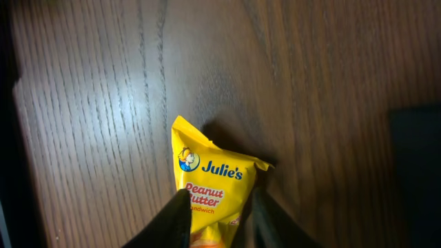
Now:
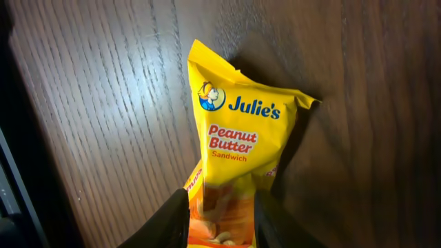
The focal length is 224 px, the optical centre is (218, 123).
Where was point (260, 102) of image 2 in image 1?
[227, 166]
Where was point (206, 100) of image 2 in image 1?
[184, 162]
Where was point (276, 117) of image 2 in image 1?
[239, 178]
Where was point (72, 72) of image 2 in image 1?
[68, 121]
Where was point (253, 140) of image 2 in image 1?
[220, 195]
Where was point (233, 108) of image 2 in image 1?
[205, 170]
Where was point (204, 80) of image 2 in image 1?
[184, 146]
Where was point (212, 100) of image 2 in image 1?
[189, 163]
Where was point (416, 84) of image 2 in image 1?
[346, 155]
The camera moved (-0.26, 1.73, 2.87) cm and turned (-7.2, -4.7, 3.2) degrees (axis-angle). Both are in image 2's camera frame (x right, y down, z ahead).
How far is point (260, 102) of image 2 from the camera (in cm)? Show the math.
Match in image 1: (227, 166)
Lens distortion: small
Without the rotation = (227, 166) rotated by (7.2, 4.7, -3.2) degrees = (247, 136)
Shift in y = 136 − 102 = 34 px
Pixels from centre = 136 − 123 = 13 px
Depth = (focal length × move down − pixels from centre × move ahead) ÷ shift = (224 × 1.73 − 13 × 2.87) ÷ 34 = (387.52 − 37.31) ÷ 34 = 350.21 ÷ 34 = 10.3 cm
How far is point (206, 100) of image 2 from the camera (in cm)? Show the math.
Match in image 1: (184, 162)
Lens distortion: small
Without the rotation = (184, 162) rotated by (7.2, 4.7, -3.2) degrees = (204, 135)
Shift in y = 135 − 100 = 35 px
Pixels from centre = 135 − 123 = 12 px
Depth = (focal length × move down − pixels from centre × move ahead) ÷ shift = (224 × 1.73 − 12 × 2.87) ÷ 35 = (387.52 − 34.44) ÷ 35 = 353.08 ÷ 35 = 10.1 cm
